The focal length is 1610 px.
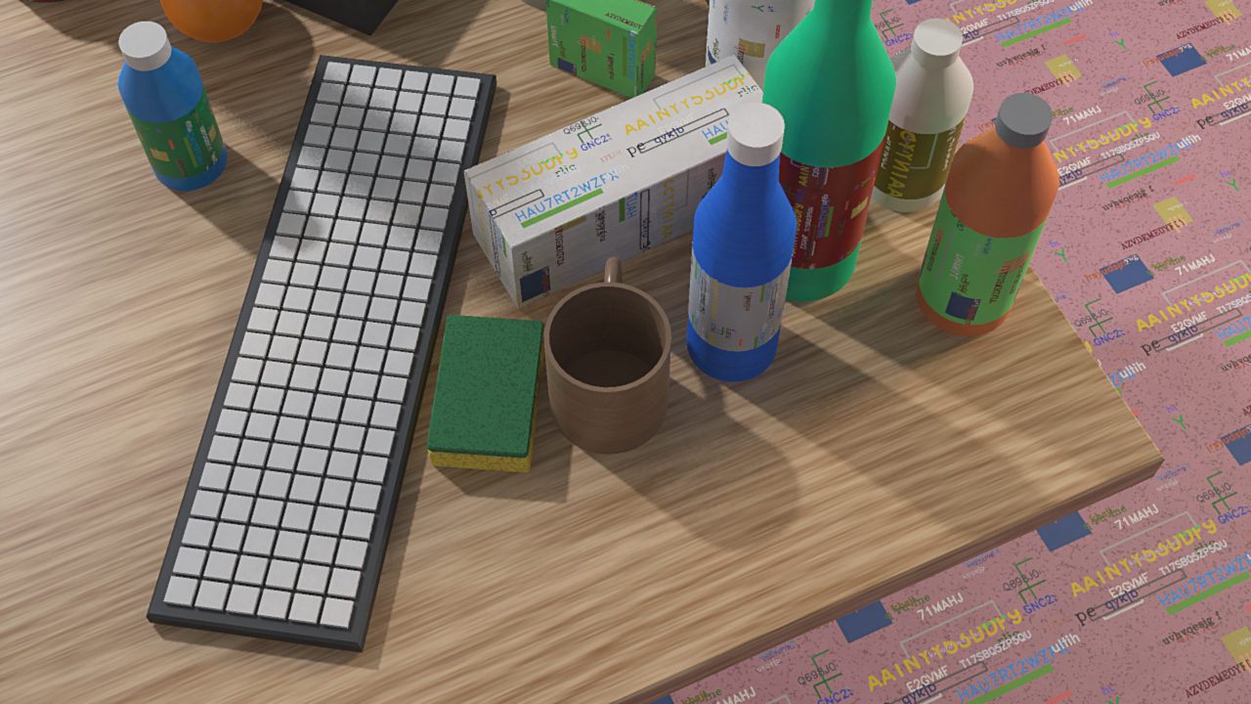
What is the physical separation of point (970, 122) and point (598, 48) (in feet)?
3.629

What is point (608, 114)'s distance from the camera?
1061 millimetres

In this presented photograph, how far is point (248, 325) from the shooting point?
3.439 ft

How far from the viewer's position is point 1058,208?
2.059 metres

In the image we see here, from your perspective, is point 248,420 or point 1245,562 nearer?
point 248,420

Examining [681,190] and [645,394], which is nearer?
[645,394]

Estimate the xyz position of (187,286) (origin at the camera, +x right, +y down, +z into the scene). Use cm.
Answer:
(-29.5, -4.4, 108.3)

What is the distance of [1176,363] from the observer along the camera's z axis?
1946 millimetres

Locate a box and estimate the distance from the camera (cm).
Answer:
(606, 183), 103.4 cm

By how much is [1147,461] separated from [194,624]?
59.6cm

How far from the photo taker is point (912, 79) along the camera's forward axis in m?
1.016

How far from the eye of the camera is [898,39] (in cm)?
219.9

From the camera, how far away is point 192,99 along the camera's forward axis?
105.6 centimetres

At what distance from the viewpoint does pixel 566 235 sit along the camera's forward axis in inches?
40.52

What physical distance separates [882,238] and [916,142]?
0.083m

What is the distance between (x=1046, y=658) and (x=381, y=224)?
100.9cm

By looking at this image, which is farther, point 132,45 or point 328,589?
point 132,45

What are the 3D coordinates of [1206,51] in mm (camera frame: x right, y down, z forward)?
(790, -409, 2188)
